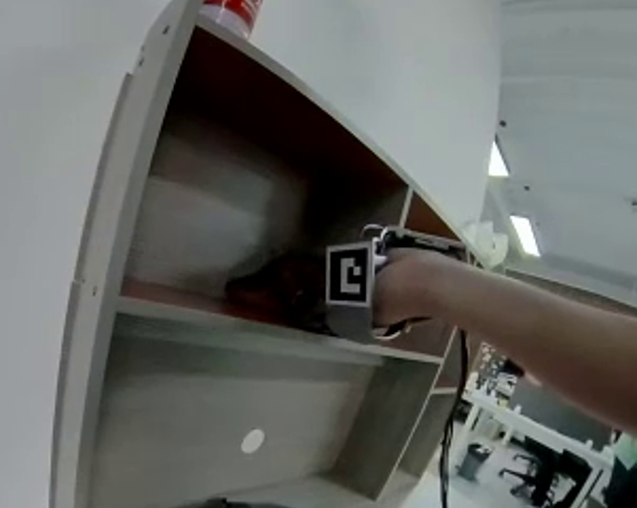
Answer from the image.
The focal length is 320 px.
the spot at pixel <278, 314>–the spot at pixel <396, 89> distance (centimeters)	50.2
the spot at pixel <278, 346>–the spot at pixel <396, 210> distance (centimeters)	25.7
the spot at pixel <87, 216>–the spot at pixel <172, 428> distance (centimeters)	30.0
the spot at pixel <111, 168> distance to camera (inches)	9.7
